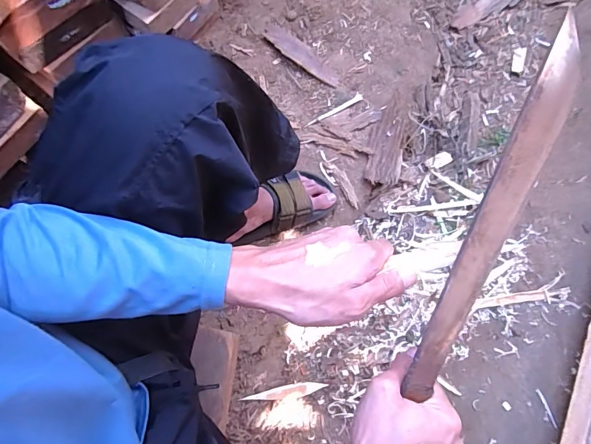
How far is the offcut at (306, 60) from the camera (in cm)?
87.3
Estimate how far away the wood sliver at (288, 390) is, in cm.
76.8
